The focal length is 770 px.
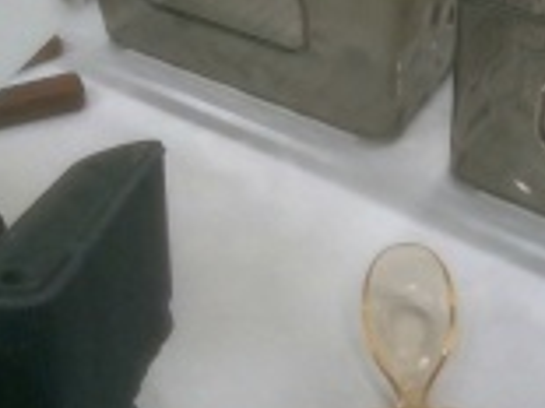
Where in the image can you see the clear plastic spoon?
(409, 335)

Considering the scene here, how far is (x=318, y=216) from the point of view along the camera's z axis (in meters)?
0.27

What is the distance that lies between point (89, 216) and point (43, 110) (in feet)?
0.81

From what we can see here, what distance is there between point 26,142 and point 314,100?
0.377ft

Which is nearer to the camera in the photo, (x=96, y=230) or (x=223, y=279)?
(x=96, y=230)

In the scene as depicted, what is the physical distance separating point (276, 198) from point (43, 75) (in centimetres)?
13.3

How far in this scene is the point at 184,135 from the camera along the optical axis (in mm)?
305

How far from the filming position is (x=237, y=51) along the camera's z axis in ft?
0.99

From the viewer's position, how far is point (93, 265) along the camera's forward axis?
0.08 meters

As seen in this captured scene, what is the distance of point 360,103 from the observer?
0.28 meters

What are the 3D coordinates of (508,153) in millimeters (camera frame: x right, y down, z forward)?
(78, -17, 245)

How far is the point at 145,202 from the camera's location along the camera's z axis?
0.10 m

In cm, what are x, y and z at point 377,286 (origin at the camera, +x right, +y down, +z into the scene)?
(3.4, 2.6, 24.3)

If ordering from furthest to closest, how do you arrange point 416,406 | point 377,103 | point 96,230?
point 377,103
point 416,406
point 96,230

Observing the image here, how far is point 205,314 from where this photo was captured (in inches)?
9.55

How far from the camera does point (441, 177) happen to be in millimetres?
274

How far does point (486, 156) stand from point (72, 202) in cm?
19.0

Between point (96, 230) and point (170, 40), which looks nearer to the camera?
point (96, 230)
